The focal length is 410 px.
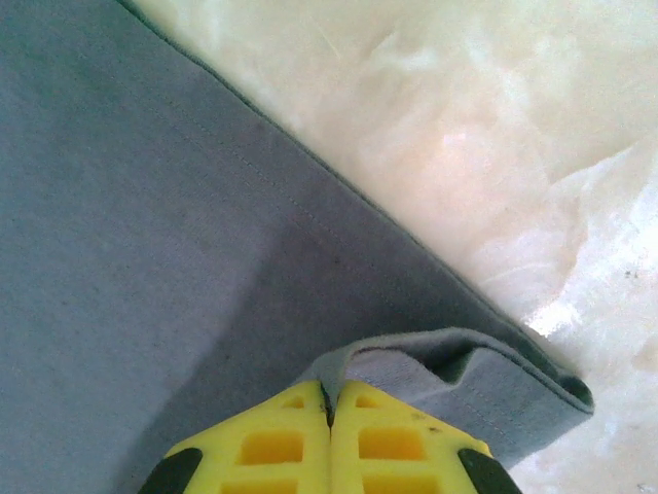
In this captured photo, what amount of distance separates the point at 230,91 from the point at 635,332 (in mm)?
153

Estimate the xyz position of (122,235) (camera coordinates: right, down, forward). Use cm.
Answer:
(-8.0, -0.6, 15.6)

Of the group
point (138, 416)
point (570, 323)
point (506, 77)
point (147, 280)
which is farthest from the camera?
point (138, 416)

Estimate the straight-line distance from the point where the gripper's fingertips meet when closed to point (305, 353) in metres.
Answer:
0.063

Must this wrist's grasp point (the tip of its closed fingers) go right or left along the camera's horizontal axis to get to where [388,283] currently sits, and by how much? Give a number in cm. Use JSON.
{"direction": "right", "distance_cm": 2.0}

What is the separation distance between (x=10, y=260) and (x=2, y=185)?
0.109ft

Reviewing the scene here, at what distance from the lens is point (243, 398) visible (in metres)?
0.170

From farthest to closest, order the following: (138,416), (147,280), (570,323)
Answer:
(138,416), (147,280), (570,323)

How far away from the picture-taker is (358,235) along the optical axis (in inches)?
5.40

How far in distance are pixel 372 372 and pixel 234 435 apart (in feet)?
0.190

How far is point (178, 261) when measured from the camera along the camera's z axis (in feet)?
0.508

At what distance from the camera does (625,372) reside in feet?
0.447

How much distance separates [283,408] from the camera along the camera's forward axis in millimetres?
77

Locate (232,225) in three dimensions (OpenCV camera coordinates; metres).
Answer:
(-0.035, -0.009, 0.145)

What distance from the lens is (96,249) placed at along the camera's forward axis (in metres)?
0.161

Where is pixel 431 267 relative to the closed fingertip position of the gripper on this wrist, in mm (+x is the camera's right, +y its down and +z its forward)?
(34, -30, 42)

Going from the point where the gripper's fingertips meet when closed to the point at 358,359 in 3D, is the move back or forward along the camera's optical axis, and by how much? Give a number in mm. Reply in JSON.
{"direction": "forward", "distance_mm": 20}

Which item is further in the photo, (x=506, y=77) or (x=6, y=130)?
(x=6, y=130)

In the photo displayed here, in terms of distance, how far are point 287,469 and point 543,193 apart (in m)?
0.107

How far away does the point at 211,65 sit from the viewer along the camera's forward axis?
0.417ft

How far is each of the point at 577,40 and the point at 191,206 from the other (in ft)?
0.422

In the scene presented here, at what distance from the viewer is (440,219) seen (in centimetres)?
13.1

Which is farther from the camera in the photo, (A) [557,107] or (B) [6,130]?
(B) [6,130]

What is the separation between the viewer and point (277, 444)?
0.071 m

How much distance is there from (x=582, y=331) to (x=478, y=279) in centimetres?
3.9

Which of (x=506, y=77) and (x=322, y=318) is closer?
(x=506, y=77)

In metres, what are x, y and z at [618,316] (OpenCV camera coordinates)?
(0.094, 0.021, 0.130)
